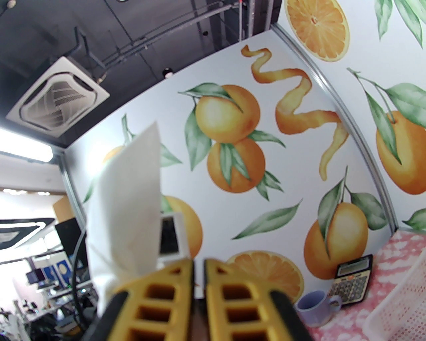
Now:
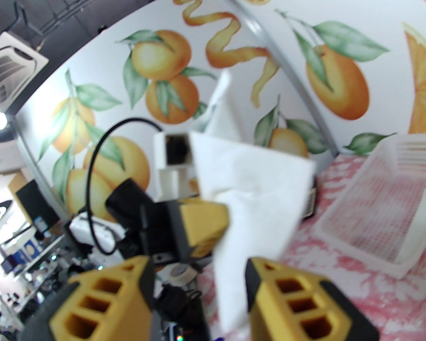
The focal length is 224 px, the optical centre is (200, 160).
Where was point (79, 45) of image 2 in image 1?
[143, 84]
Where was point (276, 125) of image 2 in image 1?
[341, 199]
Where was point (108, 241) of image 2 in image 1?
hidden
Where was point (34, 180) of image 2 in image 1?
[75, 219]
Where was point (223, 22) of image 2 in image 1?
[294, 81]
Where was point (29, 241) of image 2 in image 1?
[63, 261]
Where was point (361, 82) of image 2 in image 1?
out of view
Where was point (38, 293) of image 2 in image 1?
[59, 311]
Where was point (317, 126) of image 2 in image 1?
[379, 199]
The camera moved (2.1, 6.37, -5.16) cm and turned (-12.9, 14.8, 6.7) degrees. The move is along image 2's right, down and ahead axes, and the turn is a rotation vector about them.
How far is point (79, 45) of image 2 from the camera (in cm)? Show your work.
In image 1: (143, 84)
Lens distortion: too large to triangulate
Depth by eye ≈ 300.5 cm
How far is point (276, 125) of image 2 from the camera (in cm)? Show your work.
In image 1: (341, 199)
Lens distortion: too large to triangulate
Depth by eye ≈ 78.9 cm
